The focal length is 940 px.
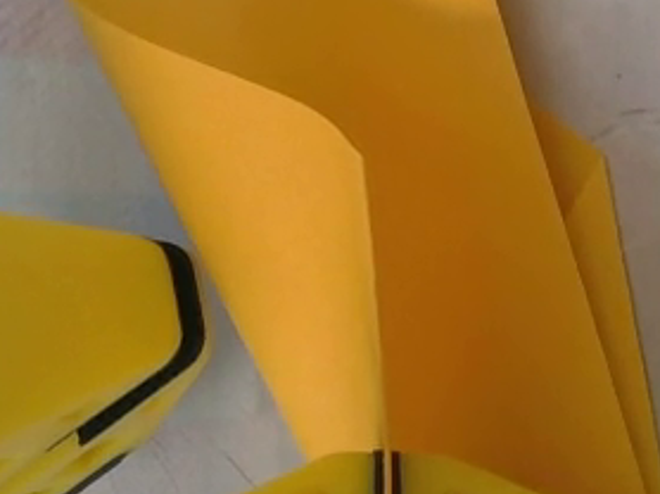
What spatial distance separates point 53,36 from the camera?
240 millimetres

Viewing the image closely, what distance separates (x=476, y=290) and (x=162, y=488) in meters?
0.100

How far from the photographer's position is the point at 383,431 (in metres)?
0.107

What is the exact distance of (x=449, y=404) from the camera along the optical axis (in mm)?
99

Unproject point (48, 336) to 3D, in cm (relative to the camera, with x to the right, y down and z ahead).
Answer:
(-3.1, 1.0, 10.6)

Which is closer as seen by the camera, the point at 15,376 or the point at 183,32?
the point at 15,376

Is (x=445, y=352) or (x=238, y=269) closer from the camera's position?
(x=445, y=352)

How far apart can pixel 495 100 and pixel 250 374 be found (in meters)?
0.070

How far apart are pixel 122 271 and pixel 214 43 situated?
0.130 ft

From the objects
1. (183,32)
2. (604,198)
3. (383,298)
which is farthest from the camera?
(183,32)

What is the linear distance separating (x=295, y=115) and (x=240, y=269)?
0.076 ft

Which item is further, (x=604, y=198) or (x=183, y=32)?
(x=183, y=32)

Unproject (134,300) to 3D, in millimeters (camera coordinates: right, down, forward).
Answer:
(-23, 6, 112)

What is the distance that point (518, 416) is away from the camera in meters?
0.092

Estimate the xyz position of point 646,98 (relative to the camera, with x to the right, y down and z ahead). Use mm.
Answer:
(29, -13, 83)

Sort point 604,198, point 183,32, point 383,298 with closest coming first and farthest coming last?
point 604,198, point 383,298, point 183,32

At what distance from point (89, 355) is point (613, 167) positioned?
0.061 metres

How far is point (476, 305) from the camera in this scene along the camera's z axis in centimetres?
9.6

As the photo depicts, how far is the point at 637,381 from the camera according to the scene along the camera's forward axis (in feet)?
0.274

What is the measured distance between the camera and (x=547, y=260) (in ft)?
0.294

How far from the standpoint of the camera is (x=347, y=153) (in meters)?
0.112

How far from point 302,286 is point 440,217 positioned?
25mm

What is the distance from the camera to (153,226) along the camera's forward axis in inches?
7.17
